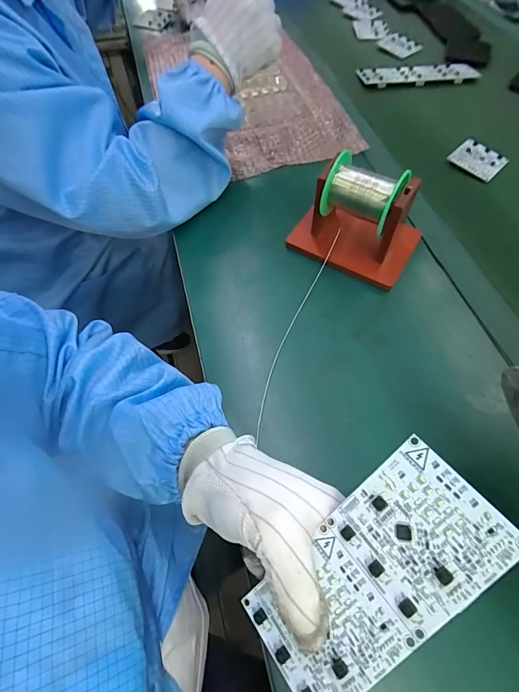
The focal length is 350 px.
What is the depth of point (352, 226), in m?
0.35
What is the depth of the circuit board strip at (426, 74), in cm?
63.9
